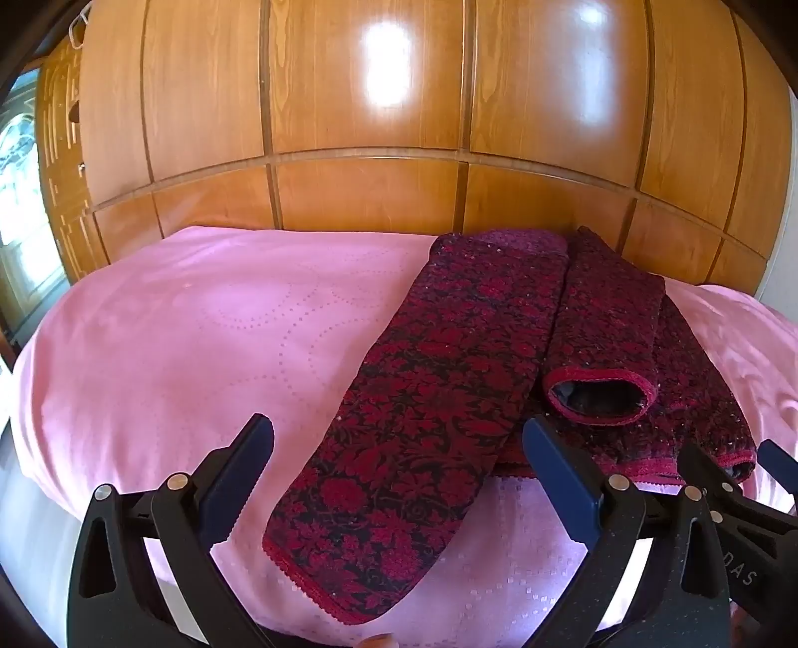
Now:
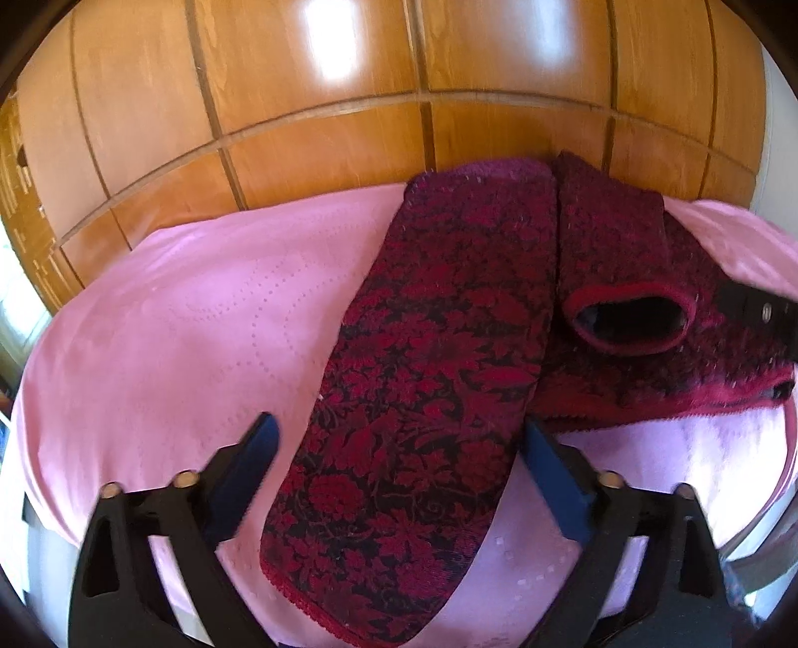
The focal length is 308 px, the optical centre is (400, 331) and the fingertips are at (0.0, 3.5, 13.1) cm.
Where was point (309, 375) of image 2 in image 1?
[328, 399]
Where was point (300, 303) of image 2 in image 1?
[327, 335]
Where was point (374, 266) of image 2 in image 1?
[396, 316]
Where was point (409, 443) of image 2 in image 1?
[406, 463]
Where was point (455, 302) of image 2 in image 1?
[458, 364]
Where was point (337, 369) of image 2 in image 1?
[355, 399]
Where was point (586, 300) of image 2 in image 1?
[562, 377]
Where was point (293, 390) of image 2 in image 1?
[311, 409]
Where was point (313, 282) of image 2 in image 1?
[340, 318]
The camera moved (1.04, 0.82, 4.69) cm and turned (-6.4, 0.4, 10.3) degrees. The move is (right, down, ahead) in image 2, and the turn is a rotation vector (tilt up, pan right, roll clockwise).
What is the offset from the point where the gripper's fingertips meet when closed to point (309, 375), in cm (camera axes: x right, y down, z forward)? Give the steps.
Same point in image 1: (328, 399)
Lens distortion: small
Corrected for the turn = (328, 399) rotated by (6.4, -0.4, -10.3) degrees = (337, 376)
Shift in x = 337 − 309 = 28 px
Pixels from centre = 337 − 400 = -63 px
Depth = (focal length × move right − pixels from centre × move ahead) ÷ shift = (308 × 1.04 − (-63) × 4.69) ÷ 28 = (320.32 − (-295.47)) ÷ 28 = 615.79 ÷ 28 = 22.0 cm
Right of the camera ≈ -6.7 cm
Down from the camera ≈ 3.3 cm
Offset = (right, down, depth) − fingertips = (-6.7, 3.3, 22.0) − (0.0, 3.5, 13.1) = (-6.7, -0.2, 8.9) cm
Would the fingertips close on that exact spot? no
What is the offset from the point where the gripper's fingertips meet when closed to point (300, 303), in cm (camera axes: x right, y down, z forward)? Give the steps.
Same point in image 1: (327, 335)
Lens distortion: too large to triangulate
Depth ≈ 28.3 cm
Right of the camera ≈ -9.5 cm
Down from the camera ≈ -2.7 cm
Offset = (right, down, depth) − fingertips = (-9.5, -2.7, 28.3) − (0.0, 3.5, 13.1) = (-9.5, -6.2, 15.2) cm
Would the fingertips close on that exact spot? no
